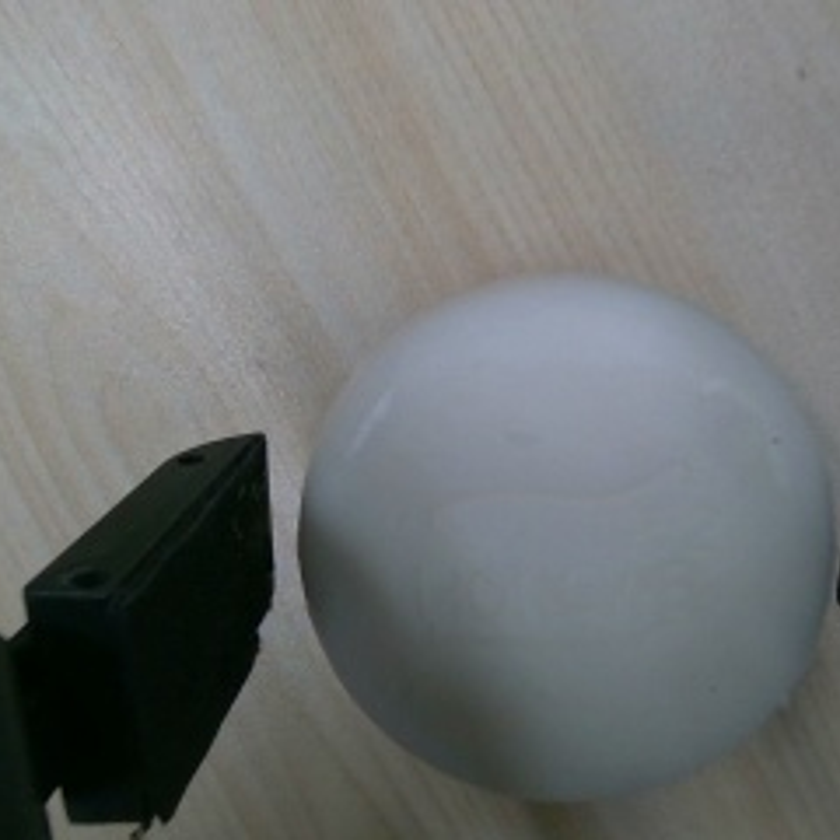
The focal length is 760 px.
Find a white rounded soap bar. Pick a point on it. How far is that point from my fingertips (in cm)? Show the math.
Where the fingertips would meet: at (541, 463), depth ≈ 11.2 cm
White rounded soap bar: at (568, 533), depth ≈ 7.2 cm
Ahead = object depth - fingertip depth = 7.2 - 11.2 = -4.0 cm
Right of the fingertips ≈ -0.1 cm
Down from the fingertips ≈ 0.4 cm
Straight-line distance = √(ahead² + right² + down²) = √((-4.0)² + (-0.1)² + 0.4²) = 4.0 cm
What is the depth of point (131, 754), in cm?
6.4
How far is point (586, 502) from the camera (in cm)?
7.1
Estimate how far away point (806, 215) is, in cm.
11.6
